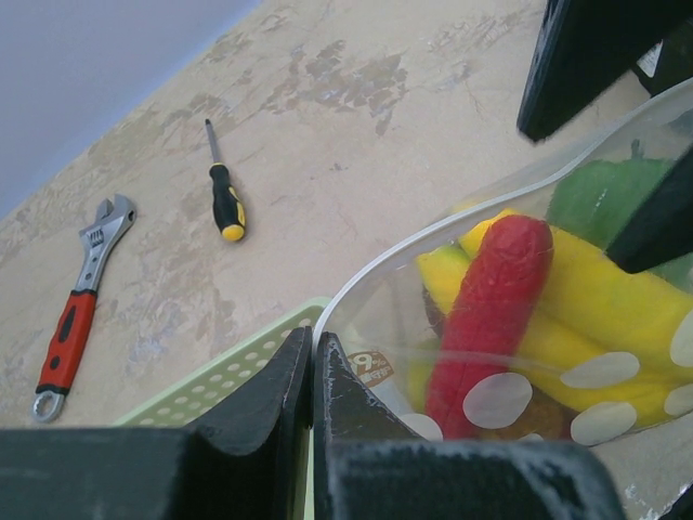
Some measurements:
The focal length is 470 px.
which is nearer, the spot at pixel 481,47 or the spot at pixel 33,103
the spot at pixel 481,47
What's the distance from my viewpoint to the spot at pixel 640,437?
29.7 cm
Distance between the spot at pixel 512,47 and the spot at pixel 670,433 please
37.6 cm
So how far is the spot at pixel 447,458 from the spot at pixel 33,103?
72.3 cm
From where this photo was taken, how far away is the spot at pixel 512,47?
47.7 cm
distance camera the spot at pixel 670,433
29.3 cm
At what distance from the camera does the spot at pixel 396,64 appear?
51.8 cm
